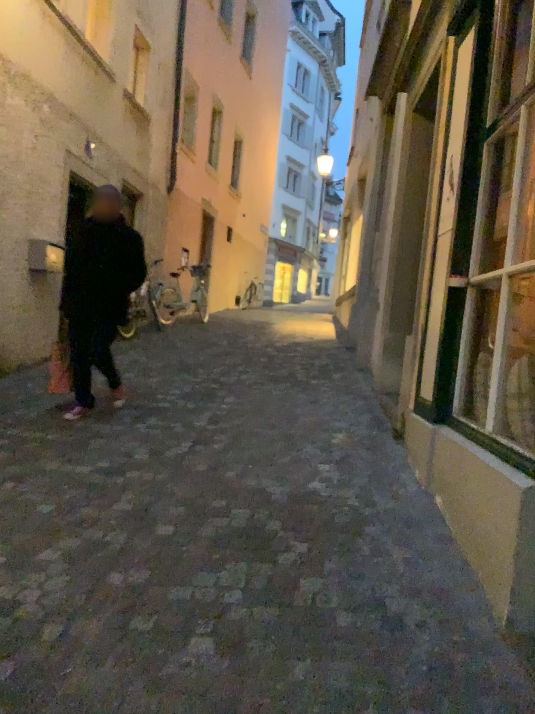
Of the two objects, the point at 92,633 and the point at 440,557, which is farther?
the point at 440,557

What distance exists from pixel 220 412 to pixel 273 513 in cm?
177

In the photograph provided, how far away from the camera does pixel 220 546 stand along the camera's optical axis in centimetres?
261

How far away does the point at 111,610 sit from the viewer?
2121mm

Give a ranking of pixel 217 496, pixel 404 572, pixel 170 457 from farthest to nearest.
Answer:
pixel 170 457 > pixel 217 496 > pixel 404 572

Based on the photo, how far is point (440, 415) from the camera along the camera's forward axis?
10.6ft

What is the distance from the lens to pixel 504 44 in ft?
10.2

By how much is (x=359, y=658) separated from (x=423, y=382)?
1.80 metres

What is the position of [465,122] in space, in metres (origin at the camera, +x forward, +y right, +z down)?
(3.34, 1.11, -1.27)

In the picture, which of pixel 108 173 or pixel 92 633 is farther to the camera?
pixel 108 173

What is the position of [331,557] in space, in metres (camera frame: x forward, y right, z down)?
(2.55, 0.28, 0.89)

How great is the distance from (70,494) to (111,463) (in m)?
0.48

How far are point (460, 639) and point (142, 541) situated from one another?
53.4 inches

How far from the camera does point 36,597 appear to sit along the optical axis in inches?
85.7

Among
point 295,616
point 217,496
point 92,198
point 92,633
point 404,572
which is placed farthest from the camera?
point 92,198

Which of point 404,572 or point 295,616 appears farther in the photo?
point 404,572

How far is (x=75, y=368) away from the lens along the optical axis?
14.2 ft

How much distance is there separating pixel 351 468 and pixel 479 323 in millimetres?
1178

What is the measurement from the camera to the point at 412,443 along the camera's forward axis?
3656mm

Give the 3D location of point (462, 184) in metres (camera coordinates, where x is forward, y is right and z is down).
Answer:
(3.31, 1.09, -0.92)

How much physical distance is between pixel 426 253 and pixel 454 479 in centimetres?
141

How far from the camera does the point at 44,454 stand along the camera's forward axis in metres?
3.56

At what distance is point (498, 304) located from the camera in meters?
2.79
